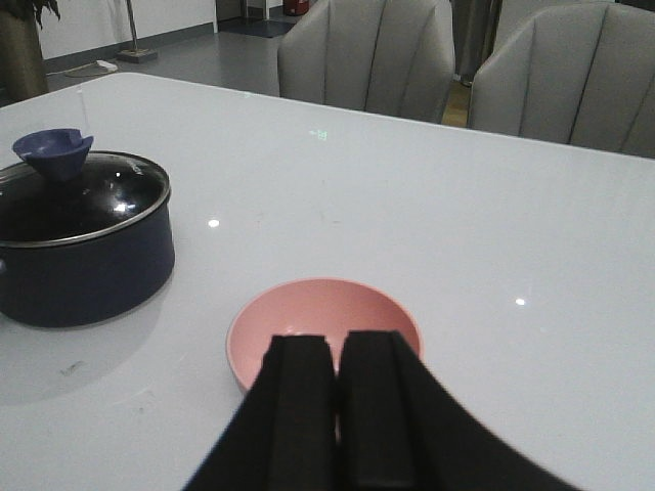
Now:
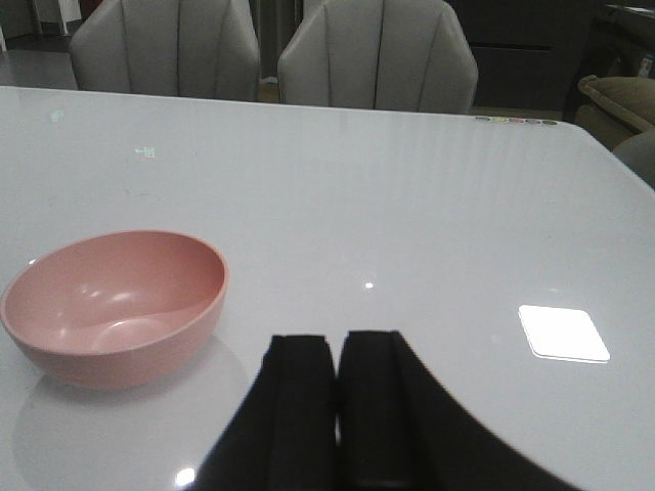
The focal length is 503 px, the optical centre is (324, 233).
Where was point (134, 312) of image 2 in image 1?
hidden
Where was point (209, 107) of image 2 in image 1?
[400, 129]
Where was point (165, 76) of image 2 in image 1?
[357, 83]
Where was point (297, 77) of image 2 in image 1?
[491, 94]
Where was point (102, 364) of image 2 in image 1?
hidden
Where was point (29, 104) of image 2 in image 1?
[243, 111]
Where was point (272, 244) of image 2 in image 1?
[456, 303]
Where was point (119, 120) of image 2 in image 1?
[317, 136]
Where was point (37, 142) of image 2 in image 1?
[248, 153]
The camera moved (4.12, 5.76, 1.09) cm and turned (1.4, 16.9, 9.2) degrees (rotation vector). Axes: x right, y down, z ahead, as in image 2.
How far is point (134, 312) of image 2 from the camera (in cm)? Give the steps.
In image 1: hidden, so can't triangulate
Depth ≈ 36.8 cm
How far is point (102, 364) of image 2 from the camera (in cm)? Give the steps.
In image 1: hidden, so can't triangulate
Depth ≈ 27.7 cm
